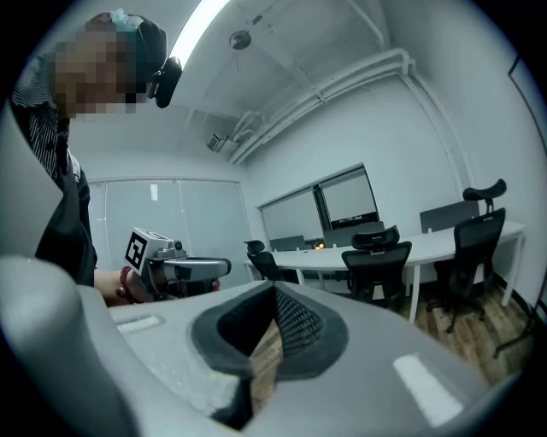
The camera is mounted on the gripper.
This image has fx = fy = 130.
[INFO] the spot at pixel (384, 171) vs the spot at pixel (281, 206) closest: the spot at pixel (384, 171)
[INFO] the spot at pixel (312, 196) distance to camera: 2.1 m
[INFO] farther from camera (the spot at pixel (256, 223) vs the spot at pixel (279, 124)): the spot at pixel (256, 223)
[INFO] sensor-to-spot at pixel (240, 149) distance: 2.3 m
[INFO] camera range to the spot at pixel (228, 122): 2.4 m
